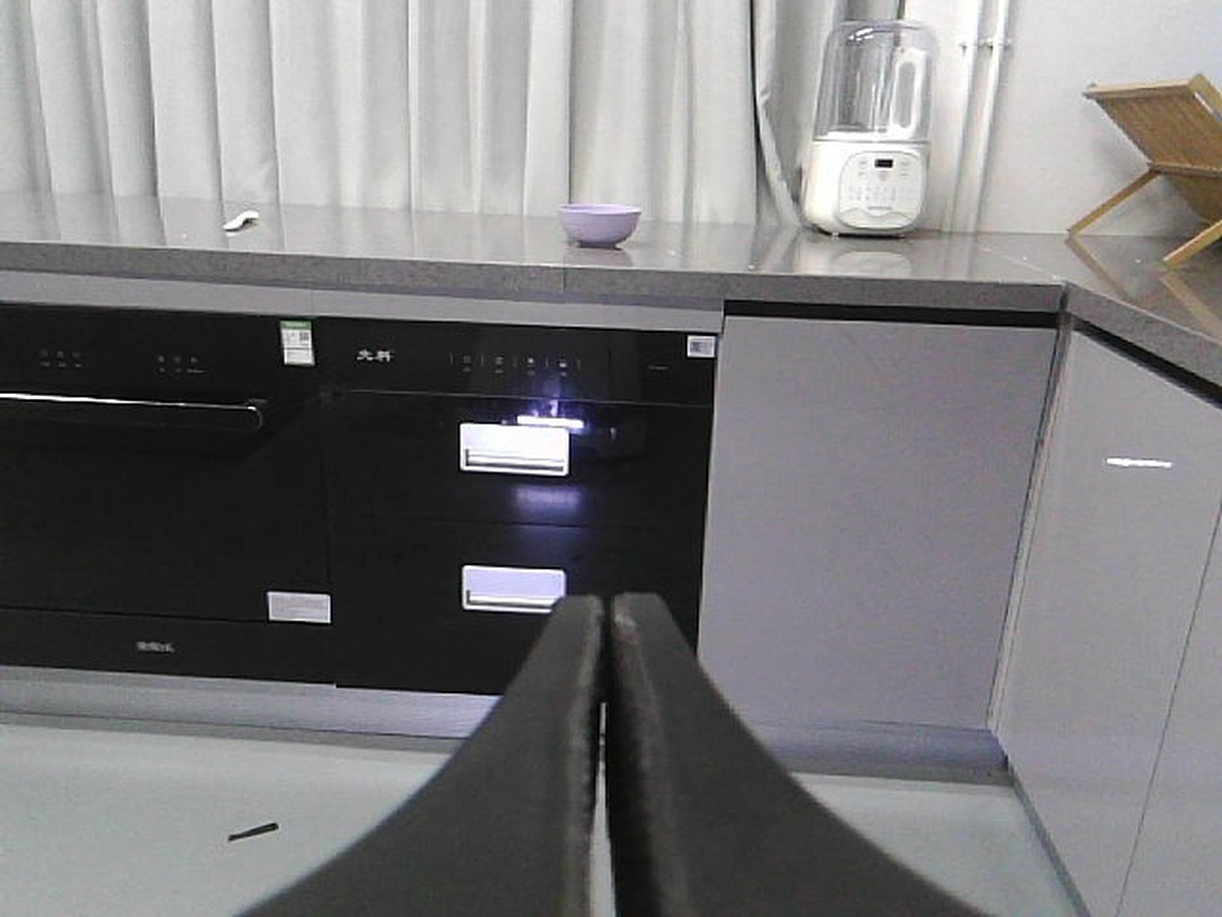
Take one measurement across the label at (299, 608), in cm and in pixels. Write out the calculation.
True span ≈ 9.9 cm
Edge pixels: (268, 608), (329, 608)
Apparent span = 329 - 268 = 61 px
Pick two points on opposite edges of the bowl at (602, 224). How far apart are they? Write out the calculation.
True span ≈ 11.6 cm
Edge pixels: (562, 224), (636, 224)
Apparent span = 636 - 562 = 74 px
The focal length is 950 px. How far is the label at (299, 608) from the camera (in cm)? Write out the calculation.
Depth = focal length · true span / apparent span = 950 · 9.9 / 61 = 154.2 cm
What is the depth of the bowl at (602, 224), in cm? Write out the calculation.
Depth = focal length · true span / apparent span = 950 · 11.6 / 74 = 148.9 cm
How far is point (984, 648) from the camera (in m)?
1.484
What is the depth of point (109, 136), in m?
1.964
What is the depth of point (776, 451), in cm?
139.9
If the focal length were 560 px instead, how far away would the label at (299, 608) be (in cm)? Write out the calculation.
Depth = focal length · true span / apparent span = 560 · 9.9 / 61 = 90.9 cm
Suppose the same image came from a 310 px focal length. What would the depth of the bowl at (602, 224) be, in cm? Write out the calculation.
Depth = focal length · true span / apparent span = 310 · 11.6 / 74 = 48.6 cm
